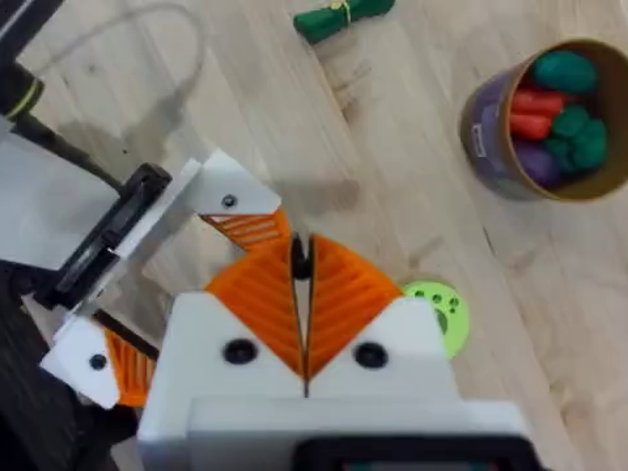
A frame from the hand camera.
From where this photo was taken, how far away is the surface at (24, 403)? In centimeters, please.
129.2 cm.
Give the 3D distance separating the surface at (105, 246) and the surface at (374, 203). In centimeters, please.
28.9 cm.
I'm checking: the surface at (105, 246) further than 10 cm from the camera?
Yes.
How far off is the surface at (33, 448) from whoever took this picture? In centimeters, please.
130.4 cm.
